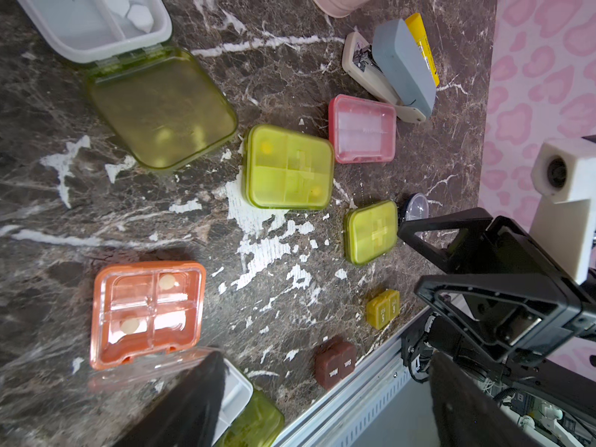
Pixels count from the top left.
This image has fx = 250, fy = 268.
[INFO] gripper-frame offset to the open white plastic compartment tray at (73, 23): 0.142 m left, 0.118 m up, 0.110 m forward
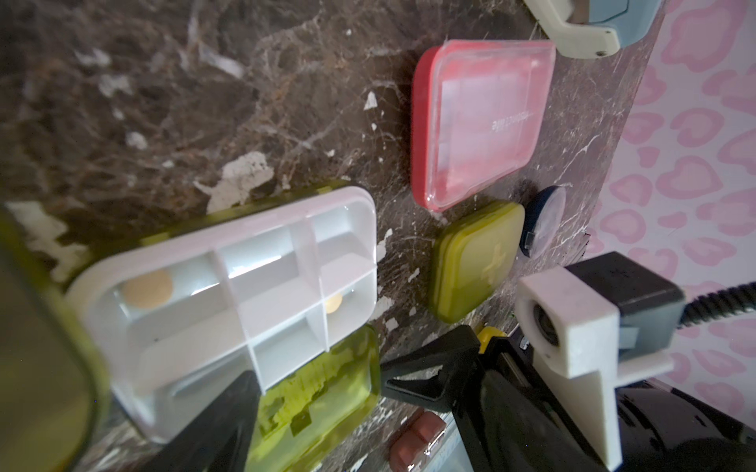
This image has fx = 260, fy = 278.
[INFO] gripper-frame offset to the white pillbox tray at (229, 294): 0.045 m left, 0.033 m up, 0.006 m forward
